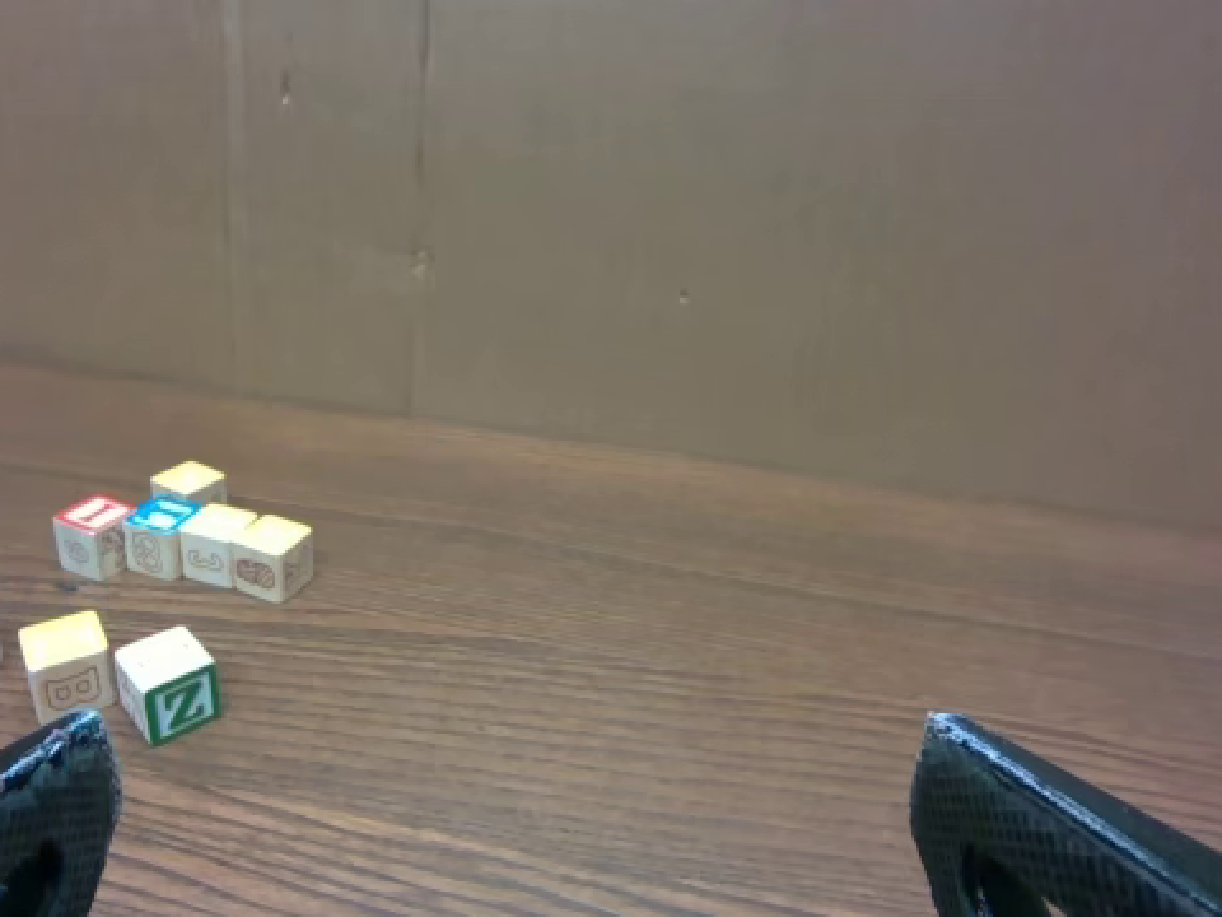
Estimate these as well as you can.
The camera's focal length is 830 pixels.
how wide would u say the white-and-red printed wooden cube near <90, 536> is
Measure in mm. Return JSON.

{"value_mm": 35}

